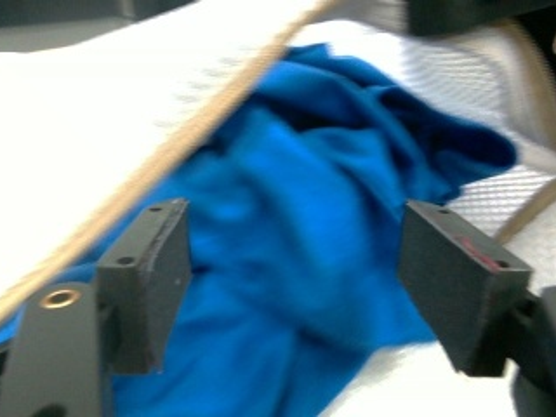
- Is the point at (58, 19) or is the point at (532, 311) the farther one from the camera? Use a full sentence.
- Of the point at (58, 19) and the point at (532, 311), the more distant from the viewpoint is the point at (58, 19).
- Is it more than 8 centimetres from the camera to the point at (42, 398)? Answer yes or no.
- no
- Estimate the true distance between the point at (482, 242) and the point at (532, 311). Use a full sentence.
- The real-world distance between the point at (482, 242) and the point at (532, 311) is approximately 1.6 centimetres.
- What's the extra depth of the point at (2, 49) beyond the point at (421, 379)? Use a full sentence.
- The distance from the camera to the point at (2, 49) minus the distance to the point at (421, 379) comes out to 116.3 centimetres.
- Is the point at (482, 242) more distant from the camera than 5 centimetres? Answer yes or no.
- yes
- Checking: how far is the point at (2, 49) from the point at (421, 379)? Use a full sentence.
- distance from the point at (2, 49) to the point at (421, 379) is roughly 170.4 centimetres
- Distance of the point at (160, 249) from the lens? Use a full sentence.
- Looking through the camera, the point at (160, 249) is about 7.6 centimetres away.
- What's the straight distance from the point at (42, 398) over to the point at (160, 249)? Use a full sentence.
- distance from the point at (42, 398) to the point at (160, 249) is roughly 3.6 centimetres
